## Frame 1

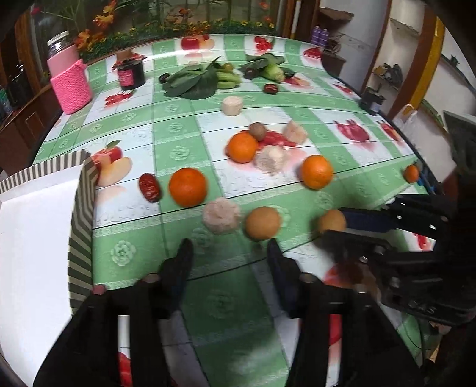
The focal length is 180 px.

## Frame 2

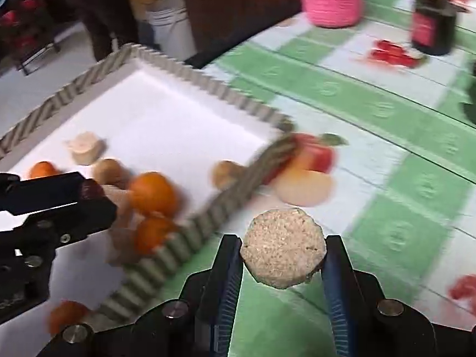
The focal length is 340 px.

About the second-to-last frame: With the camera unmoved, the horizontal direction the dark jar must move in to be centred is right.
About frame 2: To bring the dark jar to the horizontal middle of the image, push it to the left.
